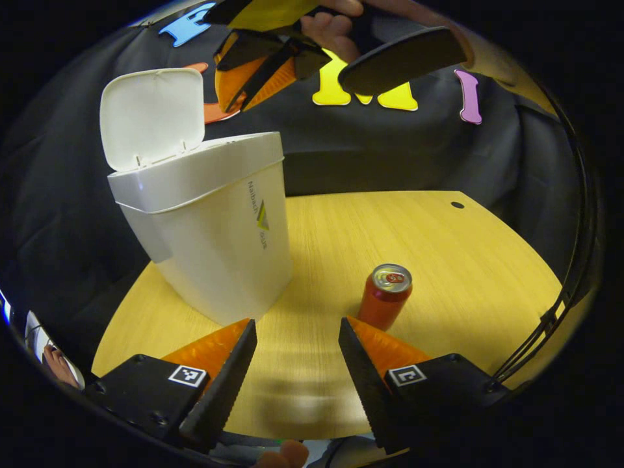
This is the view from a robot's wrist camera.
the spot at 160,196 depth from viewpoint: 5 in
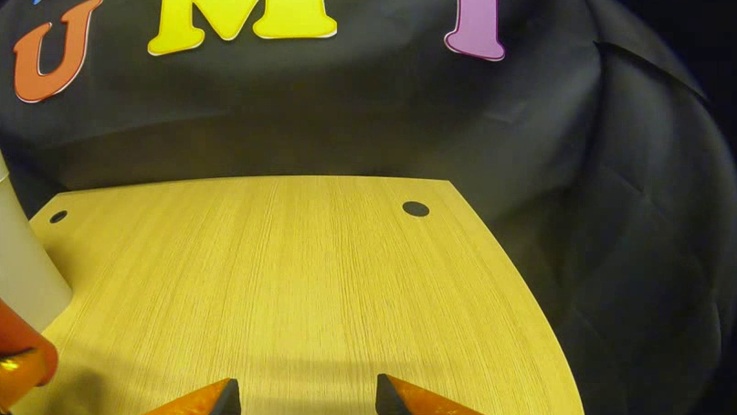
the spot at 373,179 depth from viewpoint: 27 in
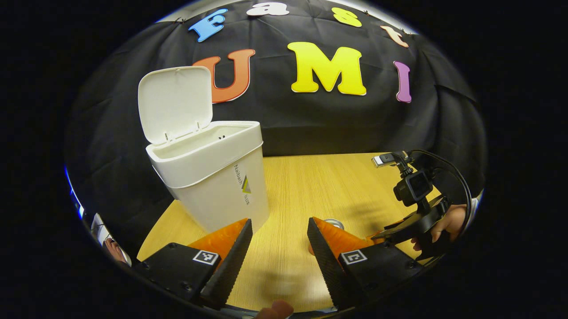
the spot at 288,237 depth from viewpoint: 12 in
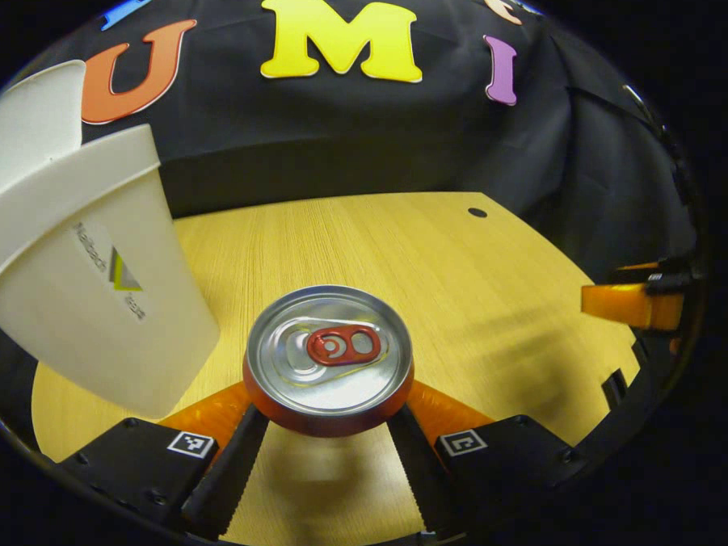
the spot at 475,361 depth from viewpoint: 11 in
